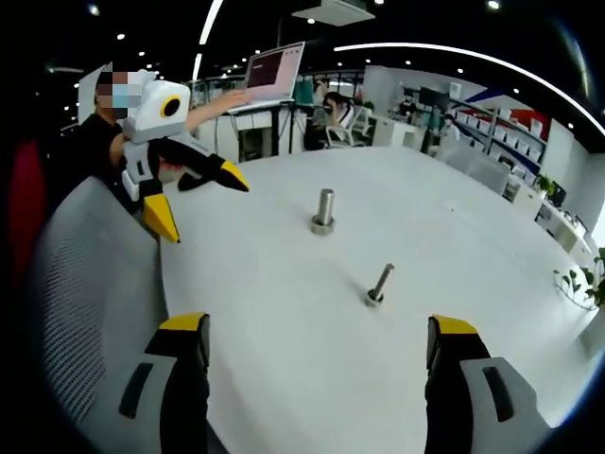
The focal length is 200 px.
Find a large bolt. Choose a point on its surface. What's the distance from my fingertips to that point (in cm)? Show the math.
Where the fingertips would meet: pixel (314, 322), depth ≈ 12.5 cm
Large bolt: pixel (322, 222), depth ≈ 29.1 cm
Forward = object depth - fingertip depth = 29.1 - 12.5 = 16.6 cm
Right of the fingertips ≈ 1.6 cm
Down from the fingertips ≈ -7.4 cm
Straight-line distance = √(forward² + right² + down²) = √(16.6² + 1.6² + (-7.4)²) = 18.2 cm
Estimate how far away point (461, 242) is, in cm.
30.7
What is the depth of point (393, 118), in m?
3.001
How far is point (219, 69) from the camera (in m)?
2.863
